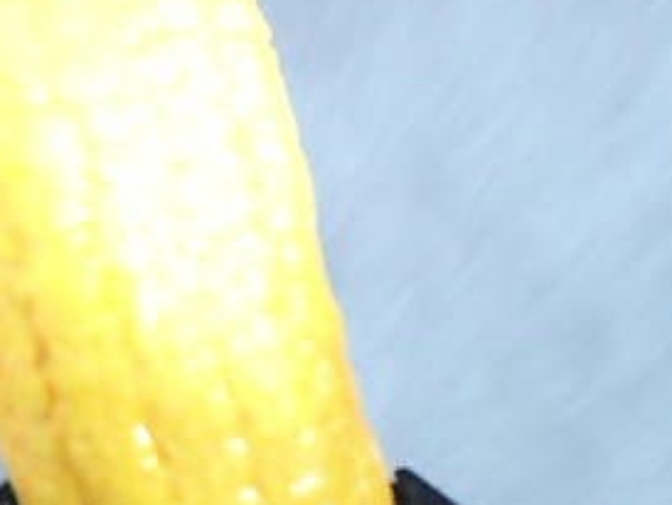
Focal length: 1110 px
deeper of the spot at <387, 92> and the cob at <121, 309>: spot at <387, 92>
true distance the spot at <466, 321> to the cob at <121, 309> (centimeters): 18.6
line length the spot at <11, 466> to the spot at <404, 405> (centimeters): 17.0
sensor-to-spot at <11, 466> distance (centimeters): 10.3
